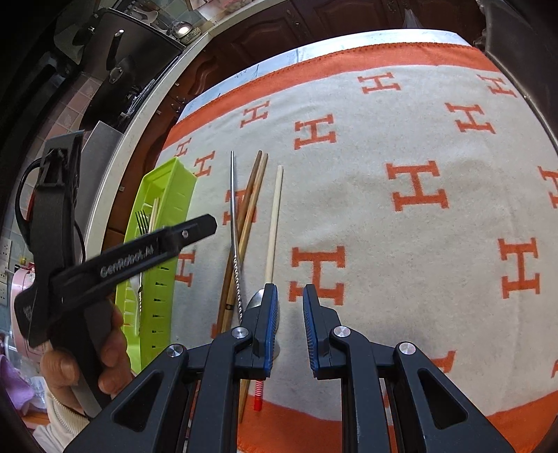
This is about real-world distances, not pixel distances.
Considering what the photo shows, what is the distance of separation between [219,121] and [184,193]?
146 mm

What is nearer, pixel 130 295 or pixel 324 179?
pixel 324 179

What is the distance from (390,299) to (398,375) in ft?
0.283

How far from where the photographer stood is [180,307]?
233 mm

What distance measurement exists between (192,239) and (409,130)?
217mm

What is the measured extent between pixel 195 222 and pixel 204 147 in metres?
0.205

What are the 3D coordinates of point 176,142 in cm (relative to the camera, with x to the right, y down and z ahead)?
(-23.7, -20.6, 37.6)

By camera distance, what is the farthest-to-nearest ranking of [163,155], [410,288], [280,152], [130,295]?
1. [163,155]
2. [130,295]
3. [280,152]
4. [410,288]

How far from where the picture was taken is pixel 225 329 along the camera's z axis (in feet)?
0.608

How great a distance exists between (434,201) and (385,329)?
0.342 ft

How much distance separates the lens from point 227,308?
0.629ft

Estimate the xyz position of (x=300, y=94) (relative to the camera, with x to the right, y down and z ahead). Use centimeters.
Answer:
(1.6, -19.3, 23.9)

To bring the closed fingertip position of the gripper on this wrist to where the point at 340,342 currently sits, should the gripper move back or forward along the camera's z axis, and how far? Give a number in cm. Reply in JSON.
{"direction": "back", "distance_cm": 5.6}

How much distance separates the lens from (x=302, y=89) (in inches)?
9.50

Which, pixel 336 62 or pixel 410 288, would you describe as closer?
pixel 410 288

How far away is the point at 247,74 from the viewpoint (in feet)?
1.132

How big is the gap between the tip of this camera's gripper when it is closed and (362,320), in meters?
0.058

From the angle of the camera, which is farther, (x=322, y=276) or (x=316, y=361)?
(x=322, y=276)

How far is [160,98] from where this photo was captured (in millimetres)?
409

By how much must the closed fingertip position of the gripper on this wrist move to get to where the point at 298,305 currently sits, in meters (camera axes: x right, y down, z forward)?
(0.007, 0.017, 0.038)

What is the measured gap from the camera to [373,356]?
2.49 inches

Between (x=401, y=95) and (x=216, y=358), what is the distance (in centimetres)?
27.2

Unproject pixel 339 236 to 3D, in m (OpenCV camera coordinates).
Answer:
(0.041, -0.002, 0.167)

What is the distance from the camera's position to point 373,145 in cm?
17.4

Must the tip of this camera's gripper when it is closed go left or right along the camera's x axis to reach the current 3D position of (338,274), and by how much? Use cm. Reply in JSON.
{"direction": "right", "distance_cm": 3.7}

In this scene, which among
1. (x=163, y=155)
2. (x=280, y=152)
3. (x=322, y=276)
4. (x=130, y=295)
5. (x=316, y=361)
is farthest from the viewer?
(x=163, y=155)

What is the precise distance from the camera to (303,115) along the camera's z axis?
224mm
